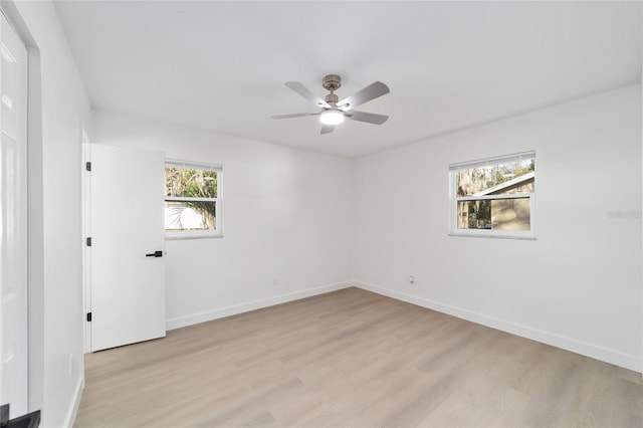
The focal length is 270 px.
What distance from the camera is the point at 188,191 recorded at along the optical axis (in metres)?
3.50

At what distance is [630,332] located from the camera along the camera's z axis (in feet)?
7.87

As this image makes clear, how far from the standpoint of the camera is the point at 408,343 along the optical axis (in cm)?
287

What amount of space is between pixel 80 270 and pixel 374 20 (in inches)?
105

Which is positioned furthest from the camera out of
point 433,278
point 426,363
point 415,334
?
point 433,278

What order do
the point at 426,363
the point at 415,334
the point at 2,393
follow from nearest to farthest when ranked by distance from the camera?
the point at 2,393, the point at 426,363, the point at 415,334

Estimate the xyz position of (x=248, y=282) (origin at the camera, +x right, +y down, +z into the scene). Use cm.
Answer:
(-104, 98, 389)

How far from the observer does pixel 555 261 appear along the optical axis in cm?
281

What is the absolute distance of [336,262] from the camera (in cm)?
495

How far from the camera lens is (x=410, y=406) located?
194 centimetres

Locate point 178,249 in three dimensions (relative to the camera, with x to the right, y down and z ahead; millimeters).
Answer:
(-1747, 435, 3336)

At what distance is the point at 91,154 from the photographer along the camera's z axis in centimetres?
265

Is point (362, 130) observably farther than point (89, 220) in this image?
Yes

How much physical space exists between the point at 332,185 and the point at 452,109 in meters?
2.45

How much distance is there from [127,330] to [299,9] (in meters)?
3.23

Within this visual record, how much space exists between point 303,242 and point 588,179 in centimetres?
352

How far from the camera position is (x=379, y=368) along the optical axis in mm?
2406

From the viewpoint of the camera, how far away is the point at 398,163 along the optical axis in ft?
14.3

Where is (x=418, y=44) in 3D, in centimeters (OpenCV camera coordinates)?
(64, -113, 182)

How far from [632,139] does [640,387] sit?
6.69ft

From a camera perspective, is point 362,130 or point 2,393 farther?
point 362,130

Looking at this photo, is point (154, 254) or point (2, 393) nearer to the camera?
point (2, 393)

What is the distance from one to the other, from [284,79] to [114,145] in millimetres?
2102
